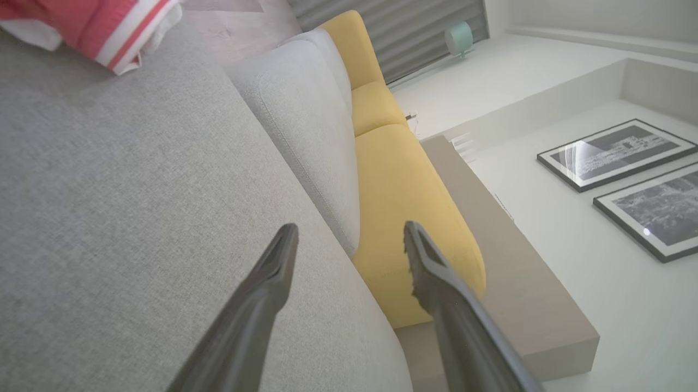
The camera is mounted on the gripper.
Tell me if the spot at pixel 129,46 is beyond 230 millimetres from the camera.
no
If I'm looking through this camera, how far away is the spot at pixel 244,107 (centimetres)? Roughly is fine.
about 38 centimetres
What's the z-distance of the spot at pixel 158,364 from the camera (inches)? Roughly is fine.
about 6 inches
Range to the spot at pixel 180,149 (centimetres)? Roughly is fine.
about 22 centimetres
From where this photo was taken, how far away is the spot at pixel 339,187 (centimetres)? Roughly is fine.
about 74 centimetres
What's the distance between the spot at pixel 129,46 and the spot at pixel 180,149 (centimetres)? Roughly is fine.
about 8 centimetres
